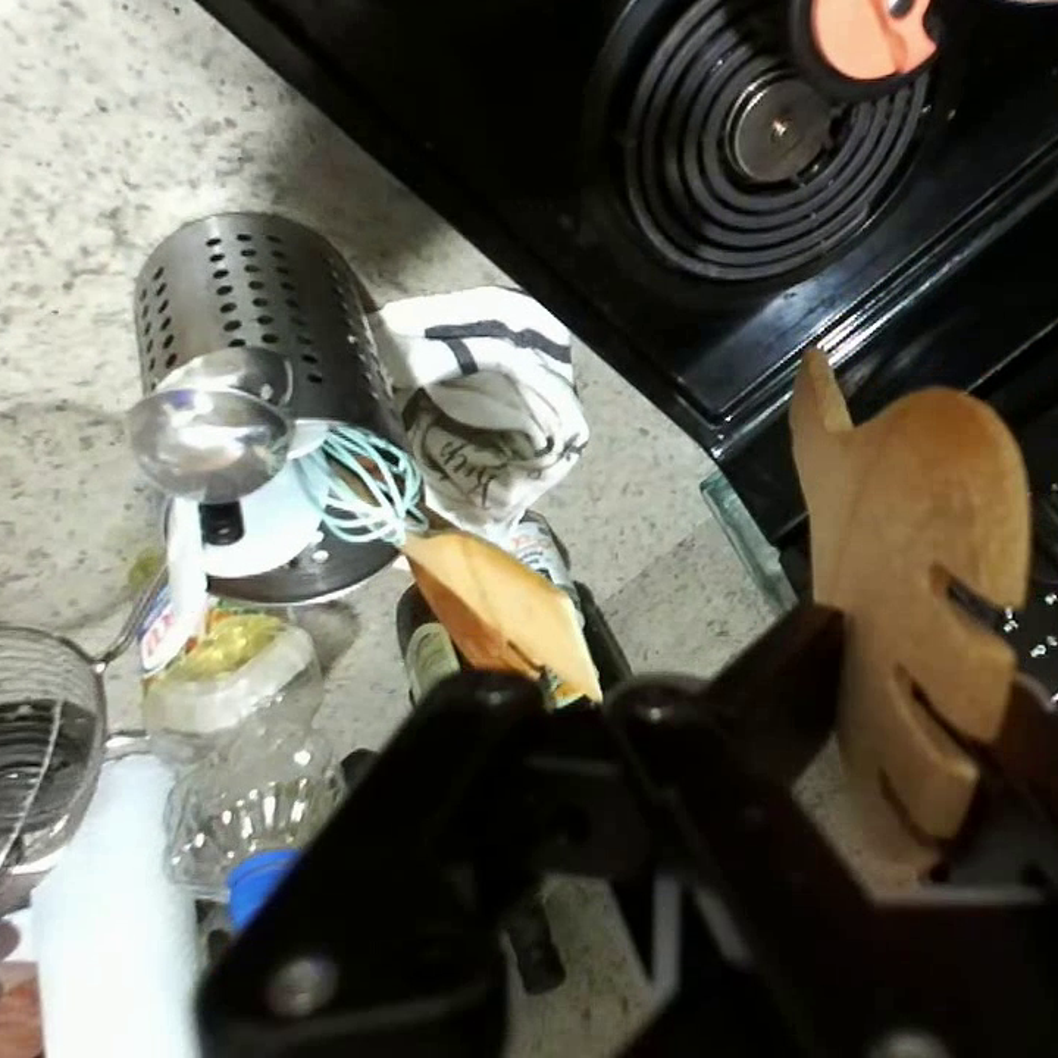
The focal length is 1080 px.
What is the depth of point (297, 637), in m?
0.66
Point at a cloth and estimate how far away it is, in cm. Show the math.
Pixel: (490, 397)
Edges: (458, 291), (524, 510)
Span in pixels = √((524 − 458)² + (510 − 291)²) = 229 px
Real span ≈ 14.2 cm
Depth = focal length × real span ÷ span in pixels = 1080 × 14.2 ÷ 229 = 67.0 cm
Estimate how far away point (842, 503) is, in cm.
16.0
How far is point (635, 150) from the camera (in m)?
0.57
